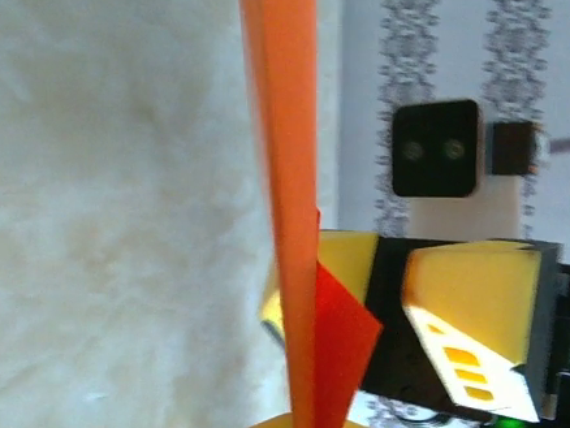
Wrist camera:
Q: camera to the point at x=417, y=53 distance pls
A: 0.664 m
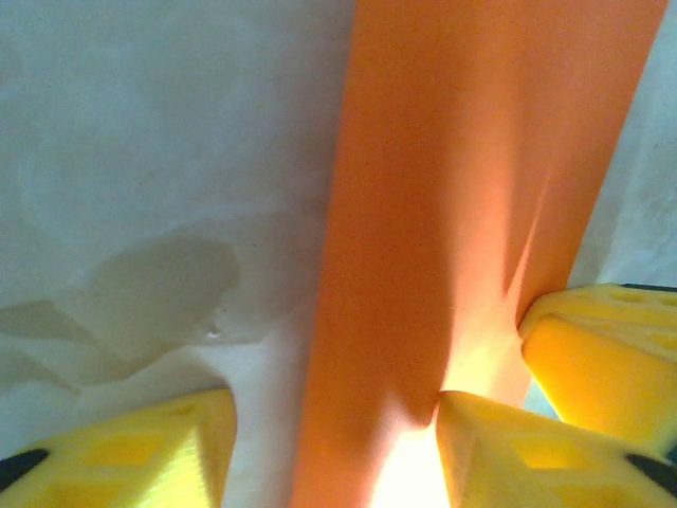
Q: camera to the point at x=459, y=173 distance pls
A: 0.088 m
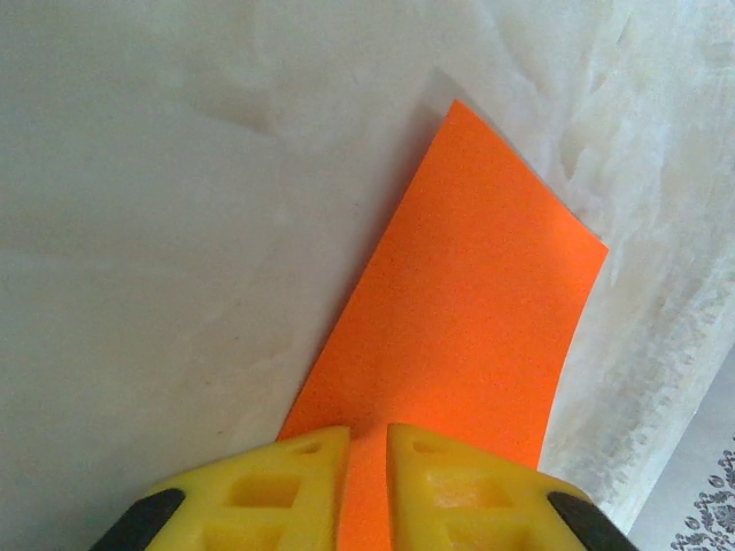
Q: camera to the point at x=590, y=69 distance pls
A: 0.102 m
